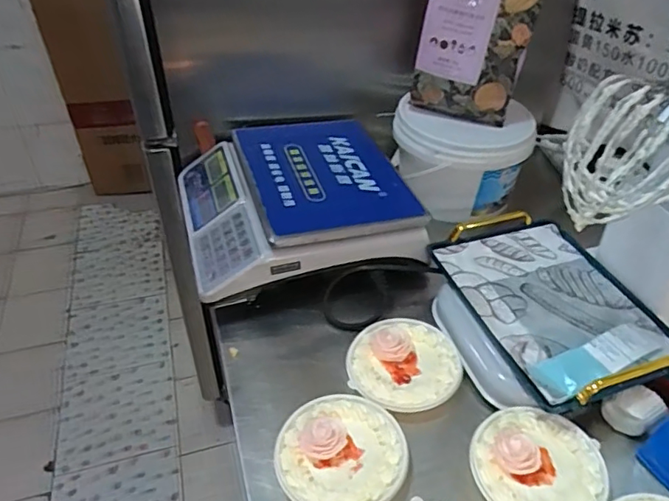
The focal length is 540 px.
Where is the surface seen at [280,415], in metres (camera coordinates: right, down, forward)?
(-0.061, 0.190, 0.628)

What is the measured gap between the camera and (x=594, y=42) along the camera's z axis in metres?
0.972

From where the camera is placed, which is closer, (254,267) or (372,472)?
(372,472)

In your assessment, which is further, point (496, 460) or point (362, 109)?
point (362, 109)

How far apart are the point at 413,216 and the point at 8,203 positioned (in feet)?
6.187

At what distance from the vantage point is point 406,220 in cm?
73.5

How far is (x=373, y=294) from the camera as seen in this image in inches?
30.81

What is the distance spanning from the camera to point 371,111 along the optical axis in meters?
0.970

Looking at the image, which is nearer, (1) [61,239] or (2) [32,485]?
(2) [32,485]

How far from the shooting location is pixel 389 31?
1.369 m

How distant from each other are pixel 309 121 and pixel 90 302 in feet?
3.889

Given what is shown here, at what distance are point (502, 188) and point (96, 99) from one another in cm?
158.1

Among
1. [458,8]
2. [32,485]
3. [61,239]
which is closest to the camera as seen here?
[458,8]

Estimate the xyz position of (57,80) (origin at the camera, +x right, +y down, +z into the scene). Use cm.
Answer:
(-92.1, -56.8, 187.2)

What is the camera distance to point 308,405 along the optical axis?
2.002 ft

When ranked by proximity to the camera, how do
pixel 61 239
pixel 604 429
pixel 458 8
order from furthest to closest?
pixel 61 239, pixel 458 8, pixel 604 429

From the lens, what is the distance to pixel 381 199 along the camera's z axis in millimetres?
767

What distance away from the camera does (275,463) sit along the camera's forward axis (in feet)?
1.845

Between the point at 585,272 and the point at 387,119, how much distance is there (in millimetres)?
440

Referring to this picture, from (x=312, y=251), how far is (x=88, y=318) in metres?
1.278

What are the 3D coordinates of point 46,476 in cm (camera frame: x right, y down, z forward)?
(-69.7, 55.0, 136.2)

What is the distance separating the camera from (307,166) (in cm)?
83.4

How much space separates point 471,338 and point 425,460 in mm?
172
